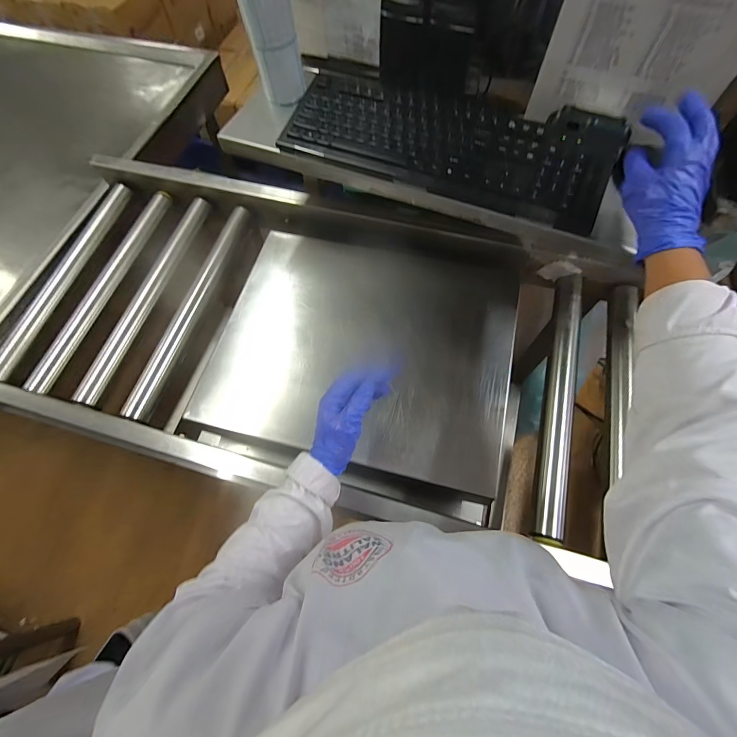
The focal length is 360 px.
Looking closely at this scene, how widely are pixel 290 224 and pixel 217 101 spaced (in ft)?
2.317

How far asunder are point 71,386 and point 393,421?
1.985 feet

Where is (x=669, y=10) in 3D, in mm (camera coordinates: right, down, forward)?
(334, -398, 401)

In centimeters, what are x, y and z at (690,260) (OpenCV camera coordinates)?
(31.0, -10.4, 34.8)

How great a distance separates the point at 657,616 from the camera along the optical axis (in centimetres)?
21.3

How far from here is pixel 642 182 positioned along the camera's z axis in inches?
14.48

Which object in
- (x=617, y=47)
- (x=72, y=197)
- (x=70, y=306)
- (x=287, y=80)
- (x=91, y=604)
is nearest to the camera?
(x=617, y=47)

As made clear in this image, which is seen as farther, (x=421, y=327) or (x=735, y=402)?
(x=421, y=327)

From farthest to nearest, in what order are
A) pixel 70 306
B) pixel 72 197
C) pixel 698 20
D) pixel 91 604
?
pixel 91 604 → pixel 72 197 → pixel 70 306 → pixel 698 20

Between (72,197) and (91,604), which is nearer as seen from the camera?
(72,197)

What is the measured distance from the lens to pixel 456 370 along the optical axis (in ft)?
2.024

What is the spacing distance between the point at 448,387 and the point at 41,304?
826 mm

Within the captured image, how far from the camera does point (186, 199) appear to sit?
0.817 metres

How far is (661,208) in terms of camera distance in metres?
0.353

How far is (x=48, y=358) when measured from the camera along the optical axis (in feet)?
2.223

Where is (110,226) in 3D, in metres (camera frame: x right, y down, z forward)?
(-0.578, -0.319, 0.810)

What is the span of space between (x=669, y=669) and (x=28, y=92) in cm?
143.4

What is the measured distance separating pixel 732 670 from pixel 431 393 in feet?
1.458

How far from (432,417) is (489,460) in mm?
107

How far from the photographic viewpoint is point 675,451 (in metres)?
0.284

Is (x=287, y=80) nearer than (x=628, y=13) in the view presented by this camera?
No

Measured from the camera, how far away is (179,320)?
2.262ft

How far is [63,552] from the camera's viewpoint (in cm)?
136.9
